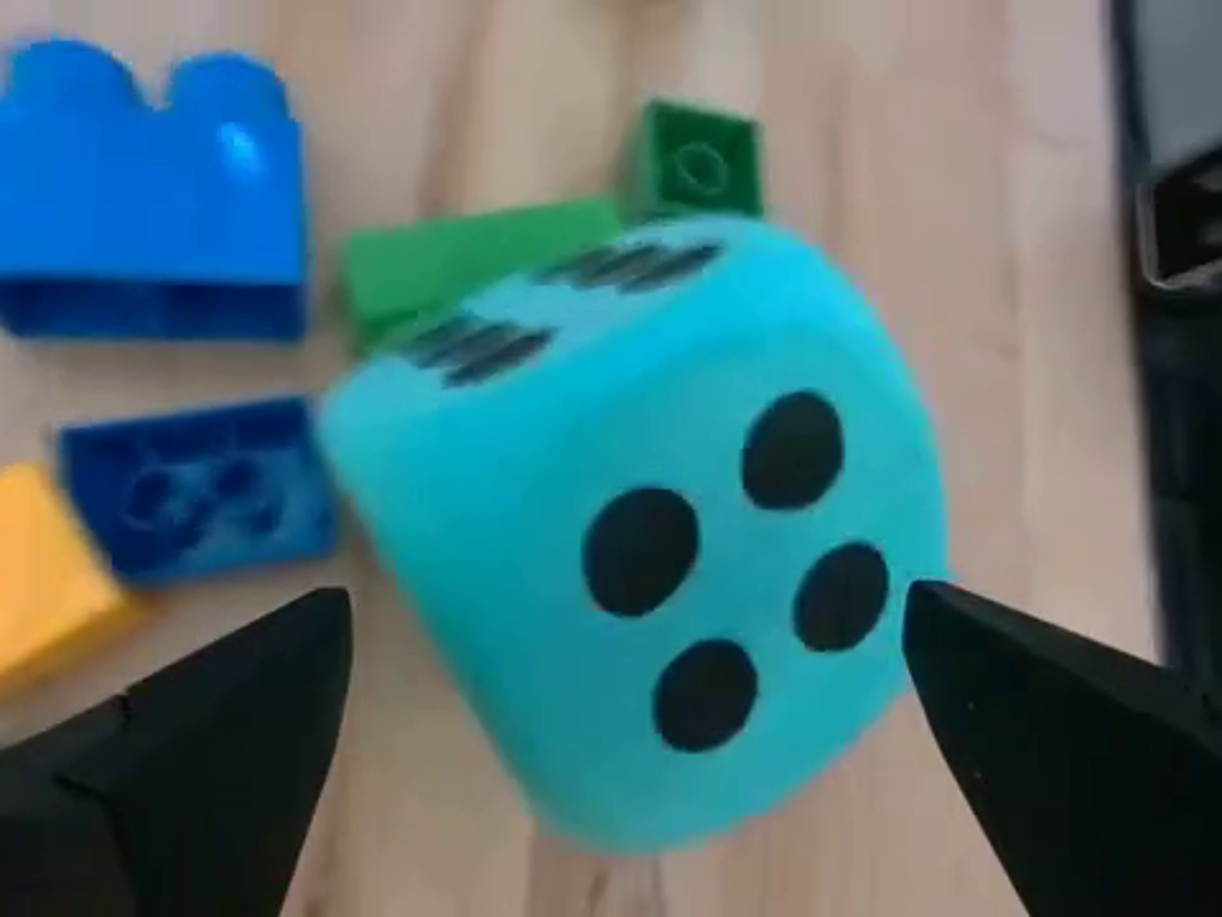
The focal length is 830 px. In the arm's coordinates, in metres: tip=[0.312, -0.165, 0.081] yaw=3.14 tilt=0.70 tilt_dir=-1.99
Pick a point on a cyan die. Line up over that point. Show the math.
Cyan die: at (645, 666)
Going straight down, the gripper lands at: (605, 615)
Gap right in the image ≈ 0.008 m
Gap up in the image ≈ -0.007 m
Image right, in the arm's axes = (cos(yaw), sin(yaw)) = (cos(3.14), sin(3.14)) = (-1.000, 0.002)
Image up, in the arm's axes = (-sin(yaw), cos(yaw)) = (-0.002, -1.000)
Move = gap right * image right + gap up * image up = 0.008 * (-1.000, 0.002) + (-0.007) * (-0.002, -1.000) = (-0.008, 0.007) m
New position = tip + move = (0.312, -0.165) + (-0.008, 0.007) = (0.304, -0.158) m
Distance to move = sqrt((-0.008)^2 + 0.007^2) = 0.011 m
Lined up to begin with (within 0.02 m)? 0.011 < 0.02, so yes
